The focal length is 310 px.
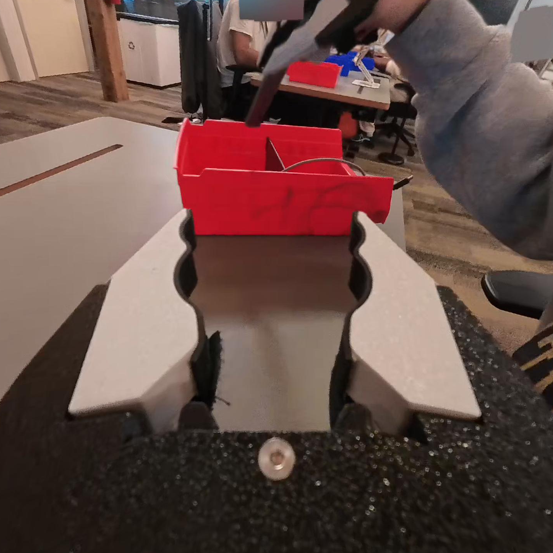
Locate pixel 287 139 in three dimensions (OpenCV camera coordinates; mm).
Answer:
(19, -251, 537)

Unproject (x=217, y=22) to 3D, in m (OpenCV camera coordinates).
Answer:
(-0.368, -1.587, 1.764)

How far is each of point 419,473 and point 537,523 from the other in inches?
0.71

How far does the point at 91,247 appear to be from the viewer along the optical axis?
379 millimetres

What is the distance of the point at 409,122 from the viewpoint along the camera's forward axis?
3.80 m

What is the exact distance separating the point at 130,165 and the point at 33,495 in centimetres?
61.5

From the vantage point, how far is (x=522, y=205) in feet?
1.11

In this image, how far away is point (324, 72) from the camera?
159.5 cm

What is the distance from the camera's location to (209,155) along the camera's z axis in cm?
52.9

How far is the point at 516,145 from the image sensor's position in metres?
0.32

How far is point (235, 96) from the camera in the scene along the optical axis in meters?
1.90

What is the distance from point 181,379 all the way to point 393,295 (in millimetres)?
59

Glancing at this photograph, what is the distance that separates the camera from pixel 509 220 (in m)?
0.35

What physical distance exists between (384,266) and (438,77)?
337 mm

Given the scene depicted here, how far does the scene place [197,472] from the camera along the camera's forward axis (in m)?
0.05

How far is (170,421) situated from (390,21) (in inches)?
15.50

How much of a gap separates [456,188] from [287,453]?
41.0cm

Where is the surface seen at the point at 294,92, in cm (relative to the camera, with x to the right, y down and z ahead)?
(9.3, -98.4, 155.3)
